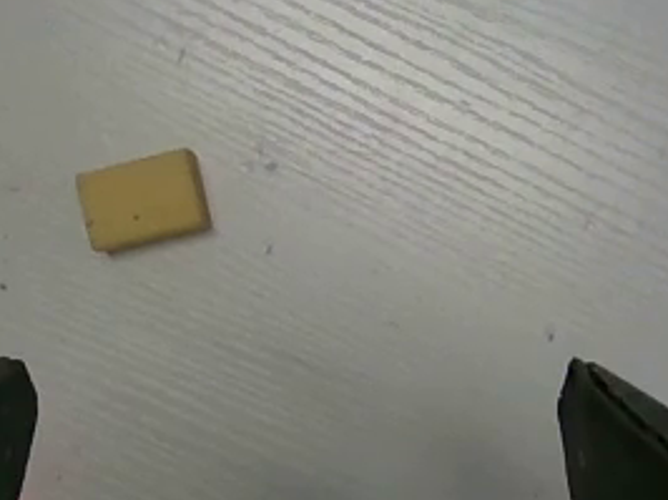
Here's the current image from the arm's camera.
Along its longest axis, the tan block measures 34 millimeters.
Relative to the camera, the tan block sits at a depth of 271 millimeters.
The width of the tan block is 24 millimeters.
